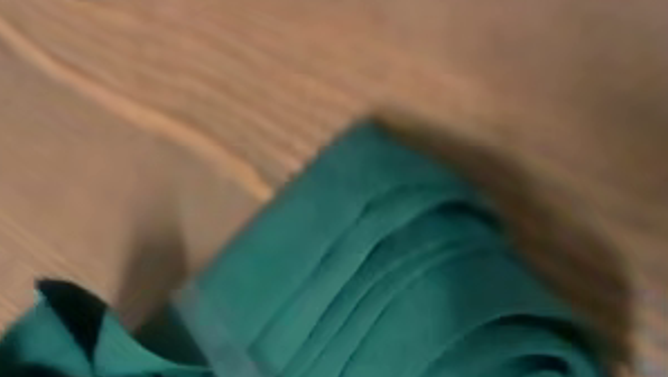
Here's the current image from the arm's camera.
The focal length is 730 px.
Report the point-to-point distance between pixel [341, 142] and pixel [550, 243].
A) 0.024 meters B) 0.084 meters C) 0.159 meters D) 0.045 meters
B

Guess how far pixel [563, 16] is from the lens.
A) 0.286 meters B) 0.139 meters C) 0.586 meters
A

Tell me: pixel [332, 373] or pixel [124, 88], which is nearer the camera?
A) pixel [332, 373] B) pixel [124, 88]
A

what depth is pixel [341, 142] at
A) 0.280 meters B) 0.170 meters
A

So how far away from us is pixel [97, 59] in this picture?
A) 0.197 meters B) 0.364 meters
B

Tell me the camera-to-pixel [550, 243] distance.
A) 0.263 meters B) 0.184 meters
A

